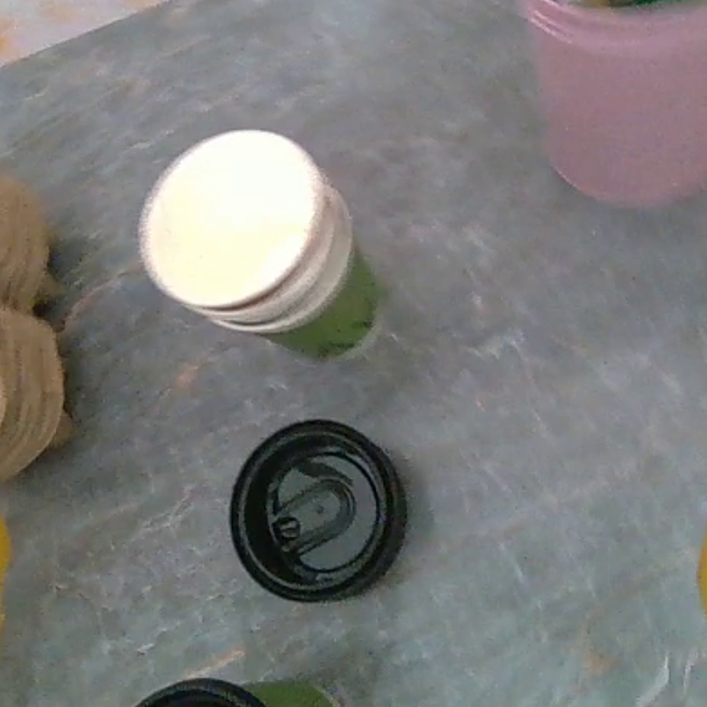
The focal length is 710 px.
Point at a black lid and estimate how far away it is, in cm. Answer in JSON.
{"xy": [317, 503], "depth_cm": 37.5}
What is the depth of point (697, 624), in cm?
32.7
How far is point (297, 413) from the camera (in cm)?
43.1
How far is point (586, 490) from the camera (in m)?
0.36
